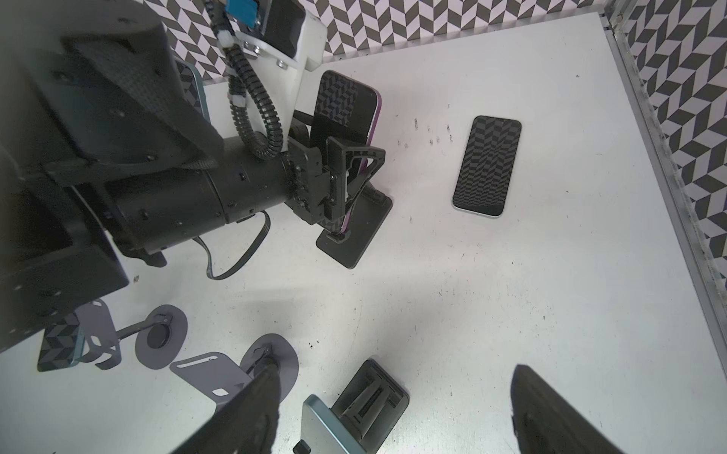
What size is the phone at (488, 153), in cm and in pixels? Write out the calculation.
Actual size ≈ 15.3 cm
Endpoints: (476, 212), (497, 117)
Size in pixels = √((497 − 476)² + (212 − 117)²) = 97 px
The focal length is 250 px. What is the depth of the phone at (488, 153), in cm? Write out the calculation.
Distance from the camera = focal length × actual size ÷ size in pixels = 250 × 15.3 ÷ 97 = 39.4 cm
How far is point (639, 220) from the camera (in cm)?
33.0
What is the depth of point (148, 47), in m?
0.114
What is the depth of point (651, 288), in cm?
30.4
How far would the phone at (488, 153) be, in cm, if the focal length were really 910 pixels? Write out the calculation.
Distance from the camera = focal length × actual size ÷ size in pixels = 910 × 15.3 ÷ 97 = 143.5 cm
